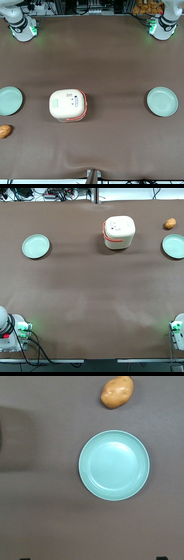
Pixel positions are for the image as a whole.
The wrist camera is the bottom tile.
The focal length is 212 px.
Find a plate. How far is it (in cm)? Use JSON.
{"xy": [114, 464], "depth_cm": 60.6}
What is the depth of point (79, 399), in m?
0.582
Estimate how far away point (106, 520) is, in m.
0.647
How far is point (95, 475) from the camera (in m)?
0.613
